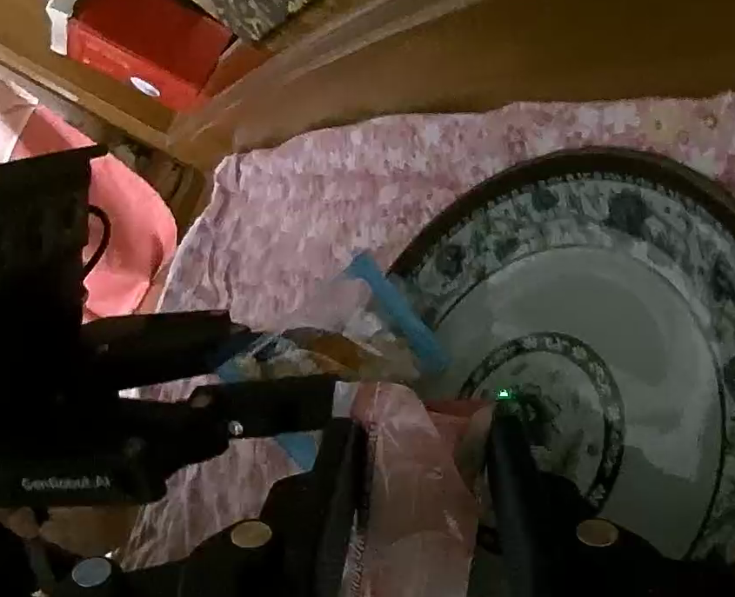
So is the red box at pixel 138,42 further from the camera than 300mm, would you say? Answer yes or no. -> Yes.
How much distance separates the camera from the blue-and-white patterned plate at pixel 687,268? -> 121mm.
The pink-and-white snack packet at pixel 417,529 is how far from the camera? -> 103mm.
